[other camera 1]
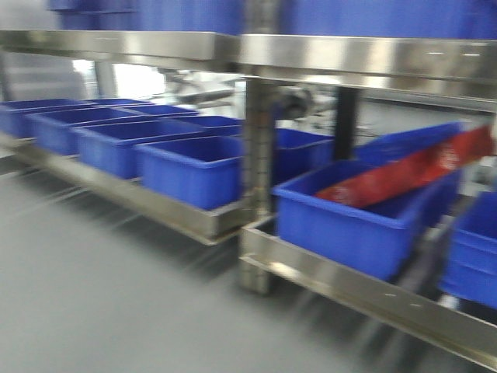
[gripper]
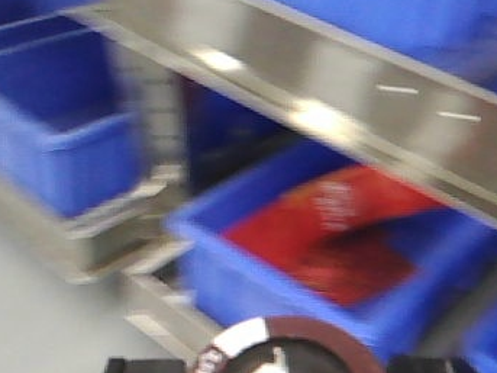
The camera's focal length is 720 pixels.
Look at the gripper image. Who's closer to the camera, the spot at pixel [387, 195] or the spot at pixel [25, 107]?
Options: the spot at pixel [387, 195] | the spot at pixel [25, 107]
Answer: the spot at pixel [387, 195]
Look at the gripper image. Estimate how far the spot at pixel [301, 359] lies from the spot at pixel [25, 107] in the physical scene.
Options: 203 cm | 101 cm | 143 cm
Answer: 143 cm
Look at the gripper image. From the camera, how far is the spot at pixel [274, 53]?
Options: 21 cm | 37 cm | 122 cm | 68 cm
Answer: 68 cm
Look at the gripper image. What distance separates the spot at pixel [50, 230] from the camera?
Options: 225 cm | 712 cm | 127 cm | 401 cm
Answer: 127 cm
